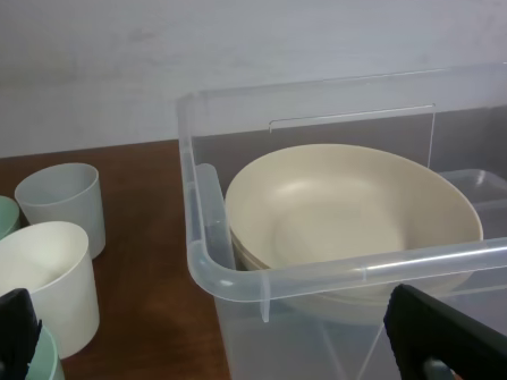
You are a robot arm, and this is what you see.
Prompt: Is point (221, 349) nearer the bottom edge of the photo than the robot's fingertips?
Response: Yes.

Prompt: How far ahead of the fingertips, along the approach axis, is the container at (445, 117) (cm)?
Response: Moving straight along its axis, the tool tip reaches the level of the container at (445, 117) after 33.6 cm.

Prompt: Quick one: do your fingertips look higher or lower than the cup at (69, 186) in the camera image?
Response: In the camera image, the fingertips appear lower than the cup at (69, 186).

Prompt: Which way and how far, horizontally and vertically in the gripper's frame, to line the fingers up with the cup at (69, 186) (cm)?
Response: To center the cup at (69, 186) on the tool axis, the gripper moves 14.9 cm left and 10.2 cm down.

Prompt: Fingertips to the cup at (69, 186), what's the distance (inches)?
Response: The Euclidean distance from the gripper fingertips to the cup at (69, 186) is 12.5 in.

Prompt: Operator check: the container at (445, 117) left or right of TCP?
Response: To bring the tool in line with the container at (445, 117), nudge it right.

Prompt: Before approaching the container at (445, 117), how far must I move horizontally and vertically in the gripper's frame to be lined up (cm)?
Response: To center the container at (445, 117) on the tool axis, the gripper moves 26.3 cm right and 5.1 cm down.

